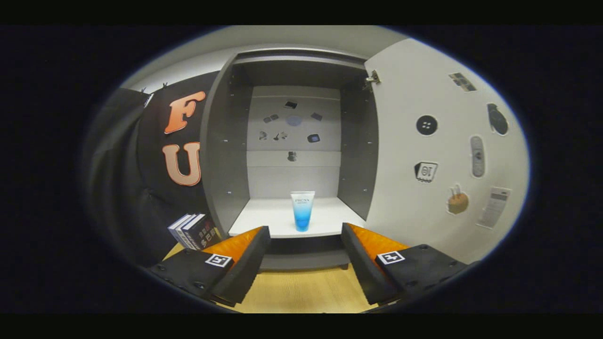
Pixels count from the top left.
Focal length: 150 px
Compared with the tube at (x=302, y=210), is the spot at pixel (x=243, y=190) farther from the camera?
yep
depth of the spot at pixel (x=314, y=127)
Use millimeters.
582 mm
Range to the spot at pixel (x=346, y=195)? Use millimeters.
550 mm
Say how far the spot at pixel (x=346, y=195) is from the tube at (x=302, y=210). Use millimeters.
258 mm
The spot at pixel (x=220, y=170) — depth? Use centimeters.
31.9 cm
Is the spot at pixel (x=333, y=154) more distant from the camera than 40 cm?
yep
